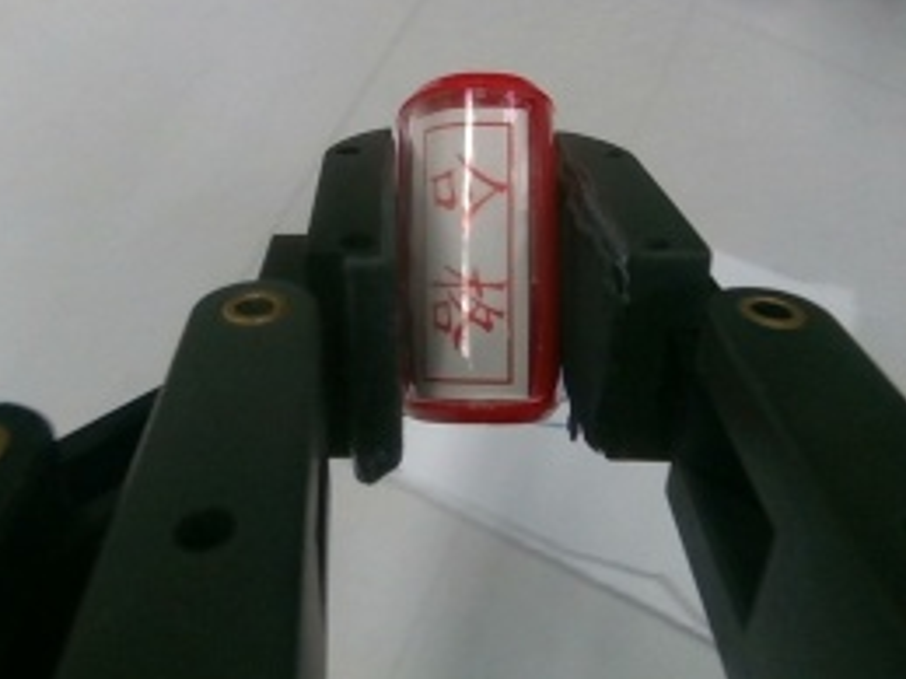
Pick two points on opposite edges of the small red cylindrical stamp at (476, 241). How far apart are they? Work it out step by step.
Real span: about 4.7 cm
Edges: (474, 74), (480, 421)
Apparent span = sqrt((480 - 474)^2 + (421 - 74)^2) = 347 px
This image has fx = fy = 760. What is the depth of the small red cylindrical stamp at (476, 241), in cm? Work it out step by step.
Distance = focal length * real span / apparent span = 760 * 4.7 / 347 = 10.3 cm
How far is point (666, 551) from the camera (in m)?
0.207
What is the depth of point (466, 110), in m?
0.104
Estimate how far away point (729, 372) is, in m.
0.073
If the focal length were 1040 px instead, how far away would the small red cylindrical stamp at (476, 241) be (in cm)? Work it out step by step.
Distance = focal length * real span / apparent span = 1040 * 4.7 / 347 = 14.1 cm
